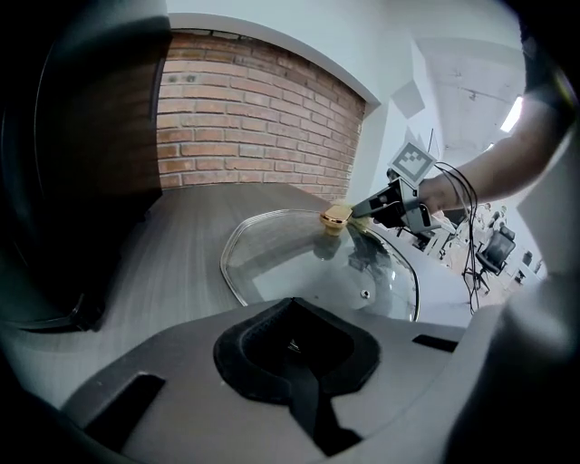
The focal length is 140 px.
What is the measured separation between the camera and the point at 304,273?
164mm

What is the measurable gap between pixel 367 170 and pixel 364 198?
0.200 meters

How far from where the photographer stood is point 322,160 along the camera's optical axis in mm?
785

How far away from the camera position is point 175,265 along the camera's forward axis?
14.3cm

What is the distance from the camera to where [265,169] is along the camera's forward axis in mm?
634

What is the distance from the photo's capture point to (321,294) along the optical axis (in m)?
0.144

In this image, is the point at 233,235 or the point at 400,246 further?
the point at 400,246

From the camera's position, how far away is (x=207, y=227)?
0.770ft

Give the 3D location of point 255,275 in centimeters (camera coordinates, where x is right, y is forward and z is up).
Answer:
(-4.2, 15.6, -5.4)

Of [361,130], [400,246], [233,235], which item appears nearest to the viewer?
[233,235]

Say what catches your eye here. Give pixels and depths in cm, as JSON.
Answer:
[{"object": "lid", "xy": [291, 257], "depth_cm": 19.0}]

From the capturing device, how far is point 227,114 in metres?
0.428

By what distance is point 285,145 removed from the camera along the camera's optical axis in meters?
0.625

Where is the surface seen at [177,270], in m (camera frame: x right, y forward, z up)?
(-0.142, 0.138, -0.050)

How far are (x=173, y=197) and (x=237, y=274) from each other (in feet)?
1.342

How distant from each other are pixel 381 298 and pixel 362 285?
0.102 ft

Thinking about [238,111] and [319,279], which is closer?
[319,279]

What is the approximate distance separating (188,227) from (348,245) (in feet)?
0.977
